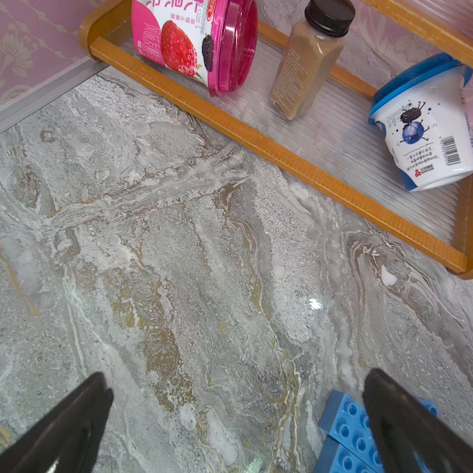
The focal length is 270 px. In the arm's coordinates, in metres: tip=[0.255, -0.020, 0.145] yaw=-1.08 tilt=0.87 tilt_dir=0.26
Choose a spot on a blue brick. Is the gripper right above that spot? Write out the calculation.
Blue brick: pixel (345, 426)
Where the gripper would land: (194, 360)
Gap right in the picture ≈ 0.117 m
Gap up in the picture ≈ -0.044 m
Picture right, in the arm's axes = (cos(yaw), sin(yaw)) = (cos(-1.08), sin(-1.08)) = (0.471, -0.882)
Picture up, in the arm's axes = (-sin(yaw), cos(yaw)) = (0.882, 0.471)
Move = gap right * picture right + gap up * picture up = 0.117 * (0.471, -0.882) + (-0.044) * (0.882, 0.471) = (0.016, -0.124) m
Target = tip + move = (0.255, -0.020) + (0.016, -0.124) = (0.271, -0.144) m
Distance to move = sqrt(0.016^2 + (-0.124)^2) = 0.125 m
Lined up (within 0.02 m)? 0.125 >= 0.02, so no
